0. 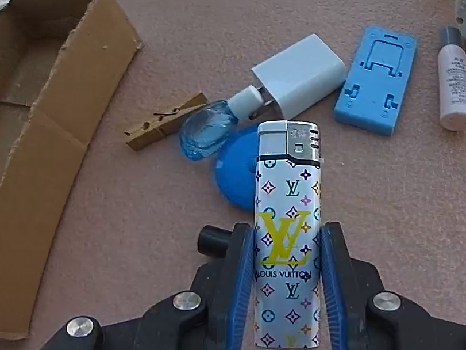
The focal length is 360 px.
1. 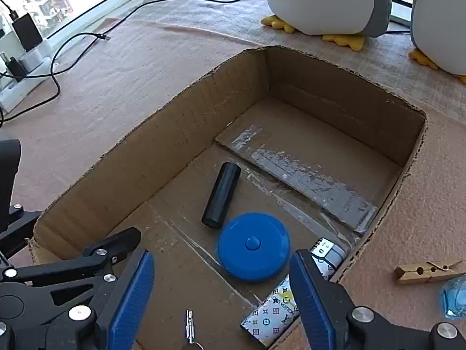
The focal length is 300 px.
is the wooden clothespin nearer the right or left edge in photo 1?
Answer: right
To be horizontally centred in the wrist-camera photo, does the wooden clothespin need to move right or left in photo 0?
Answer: right
